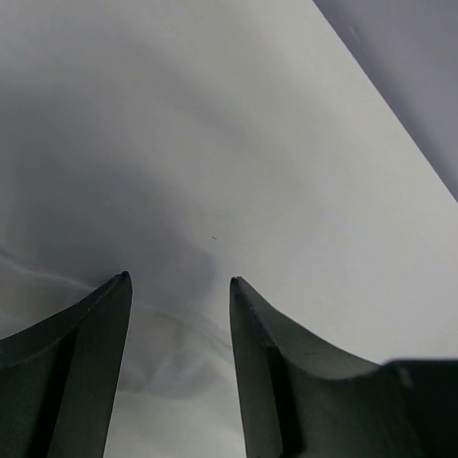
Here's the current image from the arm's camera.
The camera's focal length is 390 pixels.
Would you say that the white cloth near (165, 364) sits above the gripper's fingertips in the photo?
No.
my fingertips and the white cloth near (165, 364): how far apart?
Looks like 4.7 cm.
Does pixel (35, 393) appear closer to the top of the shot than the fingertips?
No.
